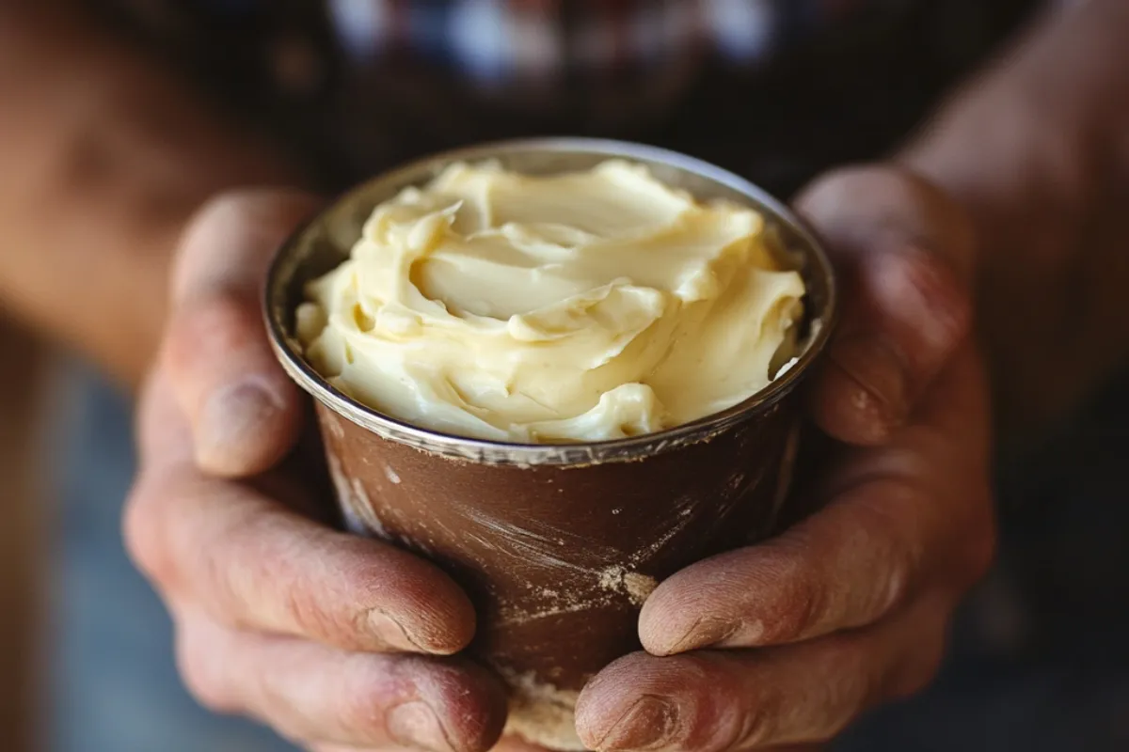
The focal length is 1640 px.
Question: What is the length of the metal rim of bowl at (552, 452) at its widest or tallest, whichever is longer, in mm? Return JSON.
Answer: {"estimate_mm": 94}

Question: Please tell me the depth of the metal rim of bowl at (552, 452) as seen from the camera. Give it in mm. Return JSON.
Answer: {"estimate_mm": 255}

